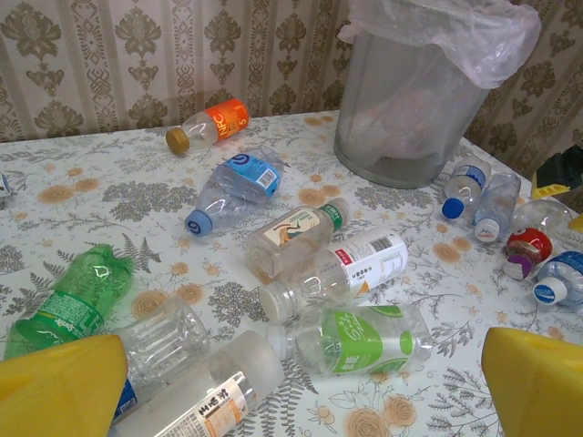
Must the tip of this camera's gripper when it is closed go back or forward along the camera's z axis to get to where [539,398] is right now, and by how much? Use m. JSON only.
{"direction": "back", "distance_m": 0.021}

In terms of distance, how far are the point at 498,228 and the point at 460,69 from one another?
0.777ft

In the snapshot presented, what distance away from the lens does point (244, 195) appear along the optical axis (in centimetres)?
50.5

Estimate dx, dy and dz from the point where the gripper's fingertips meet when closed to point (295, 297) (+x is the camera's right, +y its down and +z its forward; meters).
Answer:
(-0.001, 0.046, 0.273)

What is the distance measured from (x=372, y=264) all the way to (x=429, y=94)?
271mm

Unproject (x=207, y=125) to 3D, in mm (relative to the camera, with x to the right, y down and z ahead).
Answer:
(-148, -159, 600)

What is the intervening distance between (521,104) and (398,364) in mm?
704

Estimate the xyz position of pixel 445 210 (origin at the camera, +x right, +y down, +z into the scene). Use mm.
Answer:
(243, -13, 568)

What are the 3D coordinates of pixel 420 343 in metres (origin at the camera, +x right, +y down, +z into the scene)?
(0.121, 0.120, 0.340)

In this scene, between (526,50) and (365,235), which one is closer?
(365,235)

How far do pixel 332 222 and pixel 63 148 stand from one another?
1.469ft

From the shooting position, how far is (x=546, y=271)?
463 mm

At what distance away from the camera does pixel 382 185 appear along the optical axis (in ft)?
2.062

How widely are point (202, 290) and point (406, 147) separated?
1.262 feet

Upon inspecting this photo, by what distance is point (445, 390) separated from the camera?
36.5 cm

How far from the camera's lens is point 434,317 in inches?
17.05

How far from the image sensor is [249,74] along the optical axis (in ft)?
2.299

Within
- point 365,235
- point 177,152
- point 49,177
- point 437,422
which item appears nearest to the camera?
point 437,422

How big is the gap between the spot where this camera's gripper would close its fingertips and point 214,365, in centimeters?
22.9

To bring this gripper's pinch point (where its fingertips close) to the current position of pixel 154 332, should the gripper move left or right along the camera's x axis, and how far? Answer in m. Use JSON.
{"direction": "left", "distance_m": 0.123}

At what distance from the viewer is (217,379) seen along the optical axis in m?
0.284

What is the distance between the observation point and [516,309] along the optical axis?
463mm

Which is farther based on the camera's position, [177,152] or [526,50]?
[177,152]

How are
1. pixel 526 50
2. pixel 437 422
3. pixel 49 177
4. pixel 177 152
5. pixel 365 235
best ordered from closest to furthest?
pixel 437 422
pixel 365 235
pixel 526 50
pixel 49 177
pixel 177 152

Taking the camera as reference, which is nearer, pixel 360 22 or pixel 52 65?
pixel 360 22

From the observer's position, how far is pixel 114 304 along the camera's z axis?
360 mm

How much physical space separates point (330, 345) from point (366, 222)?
0.849 ft
